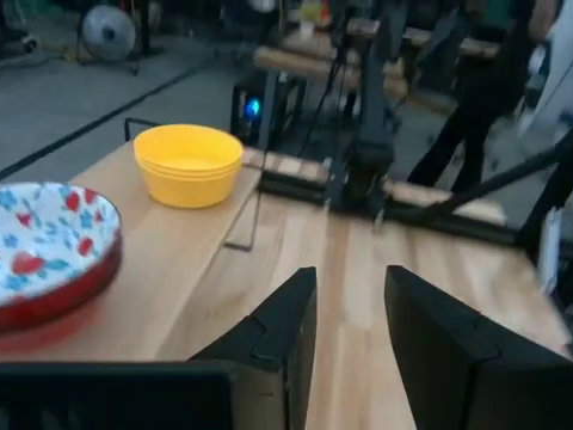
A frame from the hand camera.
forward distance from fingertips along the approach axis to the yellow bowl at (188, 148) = 39.9 cm
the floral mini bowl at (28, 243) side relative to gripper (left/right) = left
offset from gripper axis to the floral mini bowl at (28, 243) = 22.0 cm to the left, 5.5 cm down
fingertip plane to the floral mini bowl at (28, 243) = 15.5 cm
